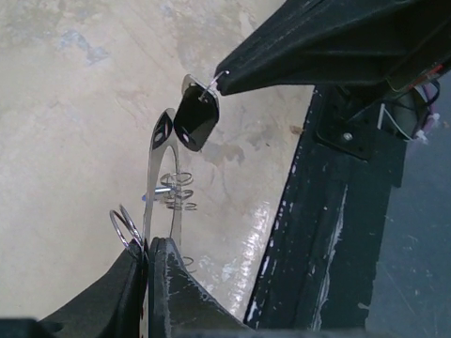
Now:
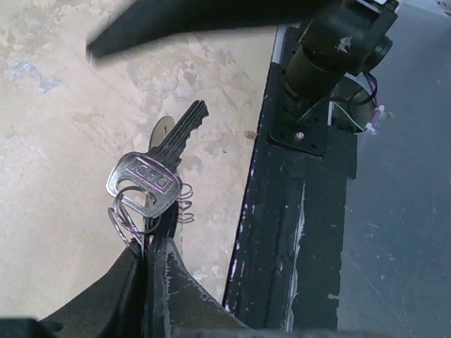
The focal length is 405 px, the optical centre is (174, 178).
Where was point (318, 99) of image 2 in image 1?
[371, 99]
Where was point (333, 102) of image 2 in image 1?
[385, 105]
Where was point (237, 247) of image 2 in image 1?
[270, 244]
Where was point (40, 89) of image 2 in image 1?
[87, 61]
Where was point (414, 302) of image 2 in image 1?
[447, 323]
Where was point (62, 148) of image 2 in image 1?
[104, 124]
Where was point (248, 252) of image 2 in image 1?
[281, 250]
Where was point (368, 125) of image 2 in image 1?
[420, 133]
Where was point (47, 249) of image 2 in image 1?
[81, 224]
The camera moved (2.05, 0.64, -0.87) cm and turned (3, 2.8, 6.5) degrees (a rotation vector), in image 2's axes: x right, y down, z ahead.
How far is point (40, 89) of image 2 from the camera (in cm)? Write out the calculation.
Same point in image 1: (87, 61)
Lens distortion: small
Without the rotation = (87, 61) rotated by (-3, -2.8, -6.5) degrees = (56, 94)
Shift in x = 56 - 40 = 16 px
Pixels from centre = 56 - 174 = -118 px
Depth = (focal length · move right - pixels from centre · move ahead) / shift = (405 · 2.05 - (-118) · (-0.87)) / 16 = (830.25 - 102.66) / 16 = 727.59 / 16 = 45.5 cm
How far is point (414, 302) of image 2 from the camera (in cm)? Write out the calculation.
Same point in image 1: (447, 323)
Lens distortion: small
Without the rotation = (447, 323) rotated by (-3, -2.8, -6.5) degrees = (439, 312)
Shift in x = 439 - 414 = 25 px
Pixels from centre = 439 - 174 = 265 px
Depth = (focal length · move right - pixels from centre · move ahead) / shift = (405 · 2.05 - 265 · (-0.87)) / 25 = (830.25 - (-230.55)) / 25 = 1060.8 / 25 = 42.4 cm
